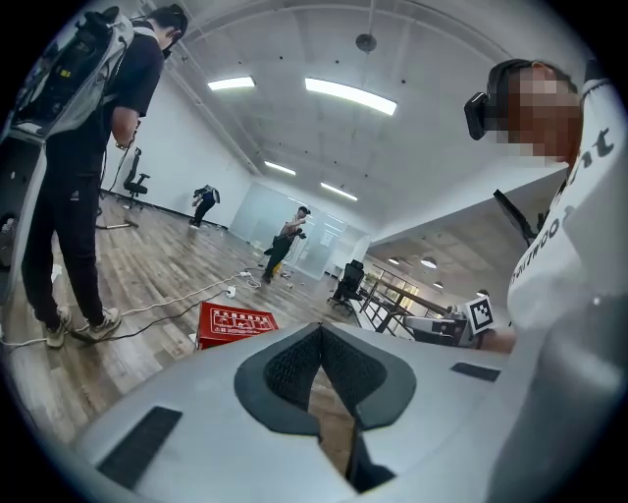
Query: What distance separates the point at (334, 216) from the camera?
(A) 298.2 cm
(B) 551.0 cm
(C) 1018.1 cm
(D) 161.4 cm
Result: (B)
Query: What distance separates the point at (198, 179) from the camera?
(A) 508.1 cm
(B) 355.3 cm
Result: (B)
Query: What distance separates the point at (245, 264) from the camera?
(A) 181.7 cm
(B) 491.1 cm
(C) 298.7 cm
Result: (C)
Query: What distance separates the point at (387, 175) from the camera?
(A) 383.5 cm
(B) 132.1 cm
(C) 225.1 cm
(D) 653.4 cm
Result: (A)
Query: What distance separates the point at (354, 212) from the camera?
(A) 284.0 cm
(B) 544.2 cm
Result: (B)
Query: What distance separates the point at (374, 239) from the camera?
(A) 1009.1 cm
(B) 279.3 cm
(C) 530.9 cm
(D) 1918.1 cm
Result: (C)
